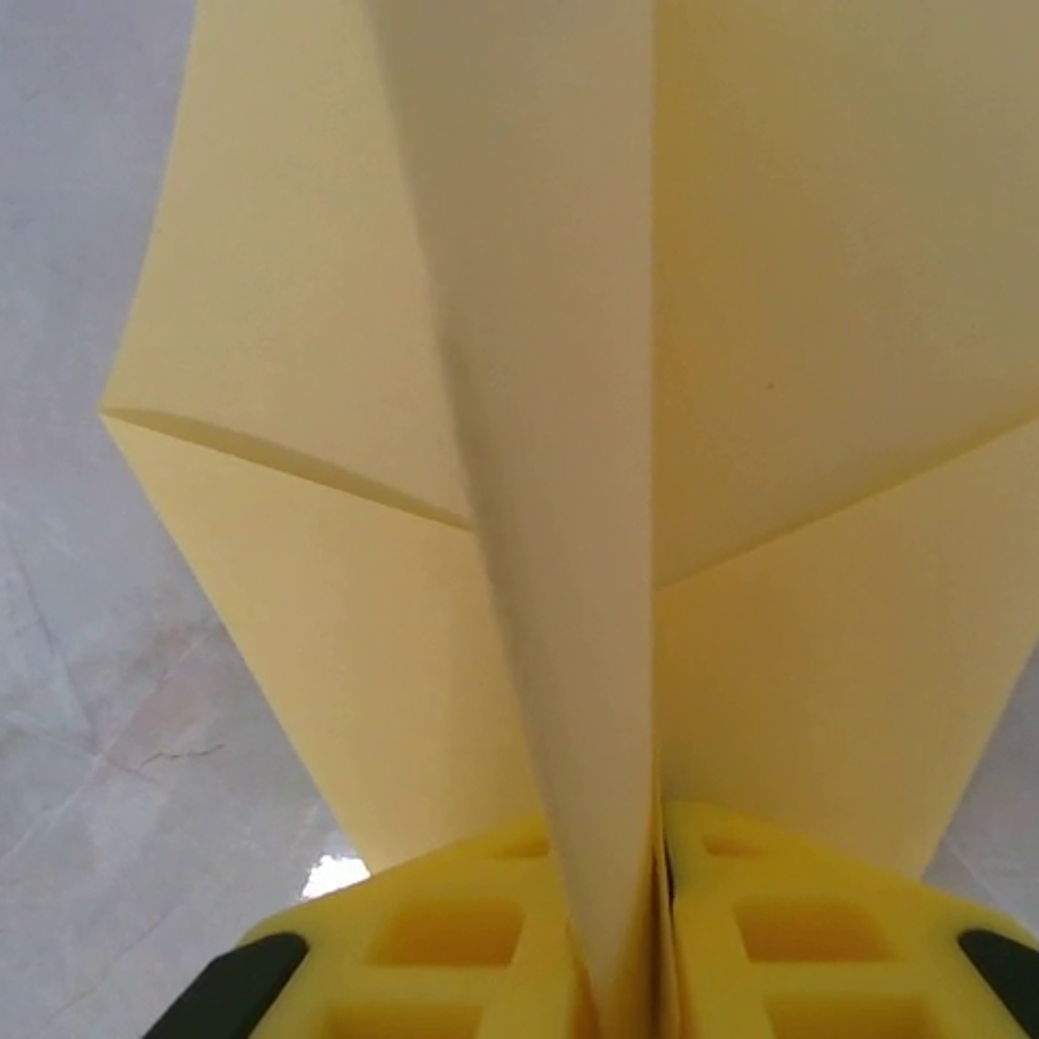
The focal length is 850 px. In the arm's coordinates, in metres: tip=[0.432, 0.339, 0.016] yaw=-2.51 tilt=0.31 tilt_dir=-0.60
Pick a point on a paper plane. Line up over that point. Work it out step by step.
Paper plane: pixel (843, 325)
Spot straight below the gripper: (629, 843)
Gap right in the picture ≈ 0.022 m
Gap up in the picture ≈ 0.055 m
Picture right, in the arm's axes = (cos(yaw), sin(yaw)) = (cos(-2.51), sin(-2.51)) = (-0.807, -0.590)
Picture up, in the arm's axes = (-sin(yaw), cos(yaw)) = (0.590, -0.807)
Move = gap right × picture right + gap up × picture up = 0.022 × (-0.807, -0.590) + 0.055 × (0.590, -0.807) = (0.015, -0.057) m
Goal = tip + move = (0.432, 0.339) + (0.015, -0.057) = (0.447, 0.282) m
Length of the move = √(0.015² + (-0.057)²) = 0.059 m
Lined up before the move (within 0.02 m)? 0.059 ≥ 0.02, so no
